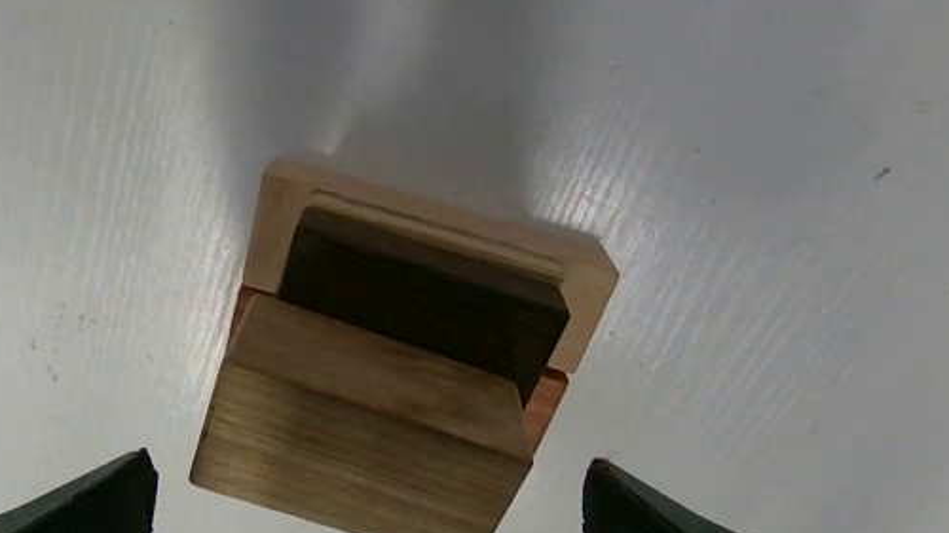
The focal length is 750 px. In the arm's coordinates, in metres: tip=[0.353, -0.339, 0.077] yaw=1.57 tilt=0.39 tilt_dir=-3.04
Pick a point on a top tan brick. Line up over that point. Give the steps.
Top tan brick: at (359, 446)
Where the gripper would land: (364, 466)
Error right in the image: about 0.000 m
Error up in the image: about 0.013 m
Image right, in the arm's axes = (cos(yaw), sin(yaw)) = (cos(1.57), sin(1.57)) = (0.001, 1.000)
Image up, in the arm's axes = (-sin(yaw), cos(yaw)) = (-1.000, 0.001)
Move = error right * image right + error up * image up = 0.000 * (0.001, 1.000) + 0.013 * (-1.000, 0.001) = (-0.013, 0.000) m
New position = tip + move = (0.353, -0.339) + (-0.013, 0.000) = (0.340, -0.339) m
Length of the move = sqrt((-0.013)^2 + 0.000^2) = 0.013 m
Lined up already (within 0.02 m)? 0.013 < 0.02, so yes
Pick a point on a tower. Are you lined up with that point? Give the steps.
Tower: at (426, 298)
Where the gripper would land: (364, 466)
Error right in the image: about 0.011 m
Error up in the image: about 0.028 m
Image right, in the arm's axes = (cos(yaw), sin(yaw)) = (cos(1.57), sin(1.57)) = (0.001, 1.000)
Image up, in the arm's axes = (-sin(yaw), cos(yaw)) = (-1.000, 0.001)
Move = error right * image right + error up * image up = 0.011 * (0.001, 1.000) + 0.028 * (-1.000, 0.001) = (-0.028, 0.011) m
New position = tip + move = (0.353, -0.339) + (-0.028, 0.011) = (0.325, -0.328) m
Length of the move = sqrt((-0.028)^2 + 0.011^2) = 0.030 m
Lined up (within 0.02 m)? 0.030 >= 0.02, so no
